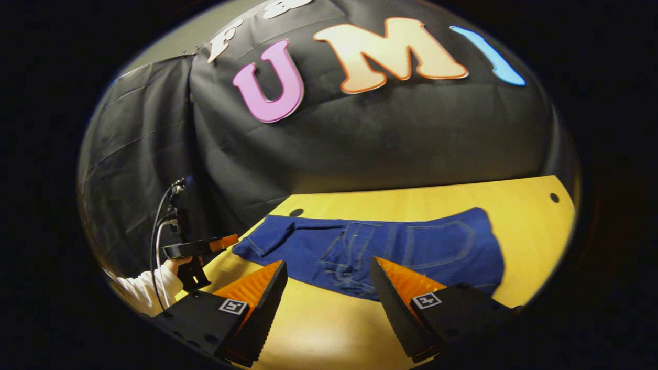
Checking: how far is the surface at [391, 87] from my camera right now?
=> approx. 358 mm
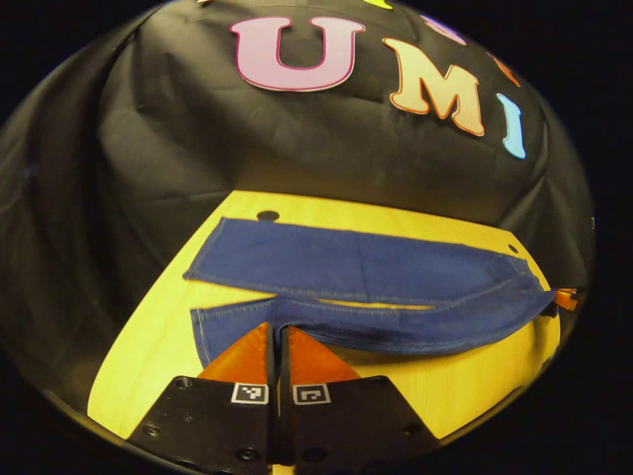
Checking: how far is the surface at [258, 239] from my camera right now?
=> approx. 406 mm
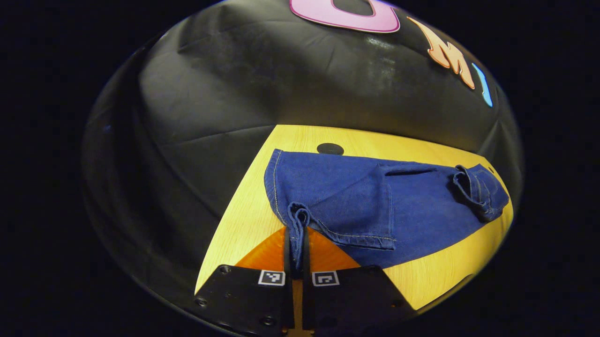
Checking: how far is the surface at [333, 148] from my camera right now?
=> approx. 294 mm
